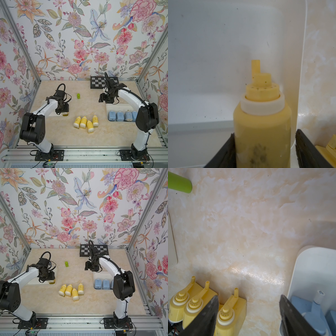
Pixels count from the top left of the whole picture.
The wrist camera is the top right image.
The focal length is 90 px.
The actual distance between the spot at pixel 335,157 and the white box near 193,43 is close to 255 mm.
The depth at the spot at pixel 196,111 is 152 mm.
From the lens, the white box near 193,43 is about 131 mm away.
